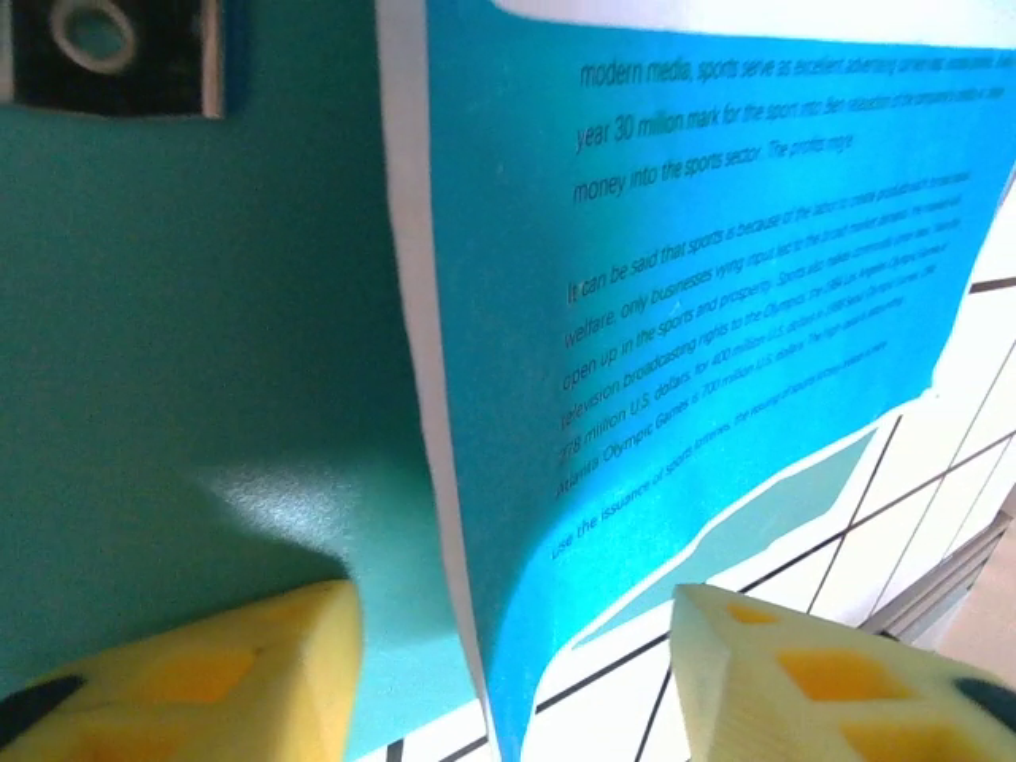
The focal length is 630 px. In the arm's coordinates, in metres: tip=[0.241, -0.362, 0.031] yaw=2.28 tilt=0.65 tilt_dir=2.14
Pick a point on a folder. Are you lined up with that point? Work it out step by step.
Folder: pixel (191, 318)
Spot straight below the gripper: (482, 579)
Error right in the picture ~ -0.029 m
Error up in the picture ~ 0.050 m
Picture right, in the arm's axes = (cos(yaw), sin(yaw)) = (cos(2.28), sin(2.28)) = (-0.651, 0.759)
Picture up, in the arm's axes = (-sin(yaw), cos(yaw)) = (-0.759, -0.651)
Move = error right * picture right + error up * picture up = -0.029 * (-0.651, 0.759) + 0.050 * (-0.759, -0.651) = (-0.019, -0.055) m
Goal = tip + move = (0.241, -0.362) + (-0.019, -0.055) = (0.222, -0.417) m
Length of the move = sqrt((-0.019)**2 + (-0.055)**2) = 0.058 m
Lined up (within 0.02 m)? 0.058 >= 0.02, so no
